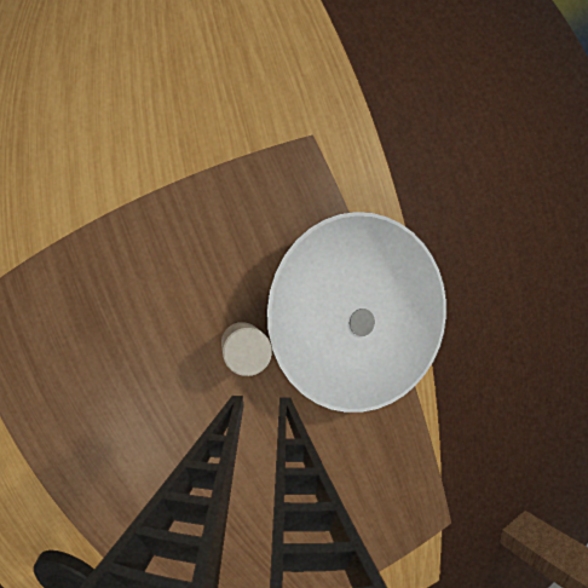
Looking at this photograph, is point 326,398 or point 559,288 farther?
point 559,288

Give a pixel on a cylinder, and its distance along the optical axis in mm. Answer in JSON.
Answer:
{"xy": [246, 349], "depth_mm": 209}

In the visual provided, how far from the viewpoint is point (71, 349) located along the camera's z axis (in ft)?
0.704

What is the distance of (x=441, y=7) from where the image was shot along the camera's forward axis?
1.127m

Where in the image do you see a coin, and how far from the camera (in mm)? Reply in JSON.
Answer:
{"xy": [362, 322], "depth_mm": 271}

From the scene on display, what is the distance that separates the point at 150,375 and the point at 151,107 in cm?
23.5

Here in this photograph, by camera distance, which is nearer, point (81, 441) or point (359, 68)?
point (81, 441)

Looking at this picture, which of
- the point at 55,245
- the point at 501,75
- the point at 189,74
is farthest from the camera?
the point at 501,75

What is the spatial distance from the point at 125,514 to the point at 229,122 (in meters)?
0.379

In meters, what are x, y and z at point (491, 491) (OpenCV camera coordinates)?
(1.032, 1.016, 1.190)

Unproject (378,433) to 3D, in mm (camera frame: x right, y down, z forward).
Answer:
(83, 137, 284)

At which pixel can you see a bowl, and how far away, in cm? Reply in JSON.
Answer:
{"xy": [345, 284], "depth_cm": 26.9}

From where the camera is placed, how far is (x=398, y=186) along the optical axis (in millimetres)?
1011

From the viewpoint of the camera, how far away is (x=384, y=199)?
0.286m

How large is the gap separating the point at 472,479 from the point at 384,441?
1.343 metres

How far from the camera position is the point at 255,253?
0.254m

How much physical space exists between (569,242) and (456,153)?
0.996 meters

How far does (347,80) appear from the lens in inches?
10.95

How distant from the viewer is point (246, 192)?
0.251 metres

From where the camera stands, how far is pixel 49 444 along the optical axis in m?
0.205
